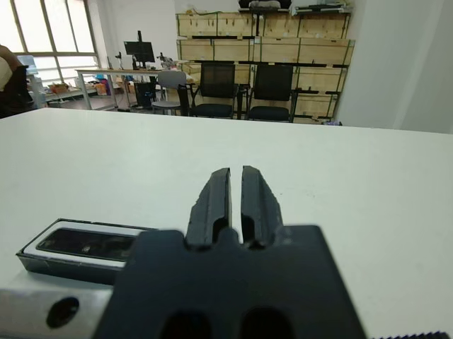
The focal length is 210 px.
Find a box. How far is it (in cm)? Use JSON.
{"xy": [32, 255], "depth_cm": 17.0}
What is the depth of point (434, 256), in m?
0.210
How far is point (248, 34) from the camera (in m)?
2.607
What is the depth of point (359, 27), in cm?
221.8
